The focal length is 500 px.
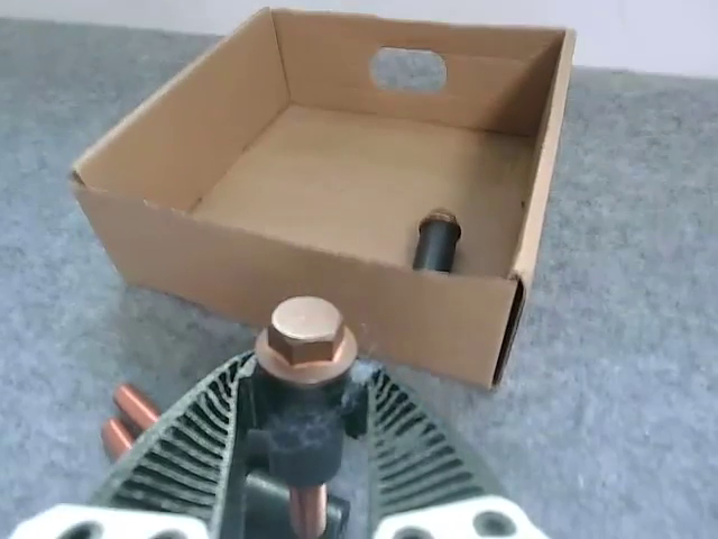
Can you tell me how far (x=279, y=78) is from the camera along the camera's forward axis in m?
0.350

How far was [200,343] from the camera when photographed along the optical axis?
237 mm

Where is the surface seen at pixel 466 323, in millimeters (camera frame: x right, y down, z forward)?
(36, 19, 181)

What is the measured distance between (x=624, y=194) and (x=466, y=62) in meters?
0.119

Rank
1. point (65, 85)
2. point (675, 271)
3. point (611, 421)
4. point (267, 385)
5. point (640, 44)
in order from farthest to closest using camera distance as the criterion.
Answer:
point (65, 85), point (640, 44), point (675, 271), point (611, 421), point (267, 385)

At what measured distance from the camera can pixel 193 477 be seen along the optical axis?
8.3cm

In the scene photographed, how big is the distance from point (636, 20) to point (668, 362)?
0.251 m

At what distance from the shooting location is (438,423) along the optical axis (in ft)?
0.316

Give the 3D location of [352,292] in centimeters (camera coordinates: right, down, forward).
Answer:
(-0.5, 0.8, 19.2)

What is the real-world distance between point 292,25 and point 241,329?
20.2 centimetres

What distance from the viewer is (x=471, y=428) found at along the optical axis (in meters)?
0.197

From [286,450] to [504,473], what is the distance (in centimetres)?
11.1

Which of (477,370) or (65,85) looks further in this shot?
(65,85)

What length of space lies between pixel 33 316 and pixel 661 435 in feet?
0.947

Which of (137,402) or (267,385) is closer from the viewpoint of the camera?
(267,385)

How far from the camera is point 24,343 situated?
0.798 feet

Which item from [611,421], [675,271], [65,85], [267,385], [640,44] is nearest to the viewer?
[267,385]

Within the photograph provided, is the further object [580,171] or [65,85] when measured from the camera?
[65,85]

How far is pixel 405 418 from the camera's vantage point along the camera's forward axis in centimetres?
9.8

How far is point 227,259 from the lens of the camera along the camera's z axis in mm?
212

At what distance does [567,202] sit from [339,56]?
0.556 ft

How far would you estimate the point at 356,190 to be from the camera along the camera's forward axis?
309 mm

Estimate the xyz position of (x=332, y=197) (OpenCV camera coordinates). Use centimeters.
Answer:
(-2.1, -4.4, 30.6)
